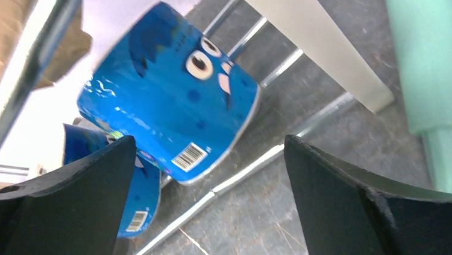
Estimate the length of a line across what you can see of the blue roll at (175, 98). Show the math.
Real size ≈ 10.2 cm
Edge pixels: (111, 49), (234, 143)
Apparent size = √((234 − 111)² + (143 − 49)²) = 155 px
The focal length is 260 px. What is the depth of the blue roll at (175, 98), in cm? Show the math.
Depth = focal length × real size ÷ apparent size = 260 × 10.2 ÷ 155 = 17.1 cm
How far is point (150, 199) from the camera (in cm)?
26.6
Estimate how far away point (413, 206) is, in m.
0.055
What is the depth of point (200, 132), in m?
0.176
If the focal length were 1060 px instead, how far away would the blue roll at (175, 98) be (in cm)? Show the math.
Depth = focal length × real size ÷ apparent size = 1060 × 10.2 ÷ 155 = 69.8 cm
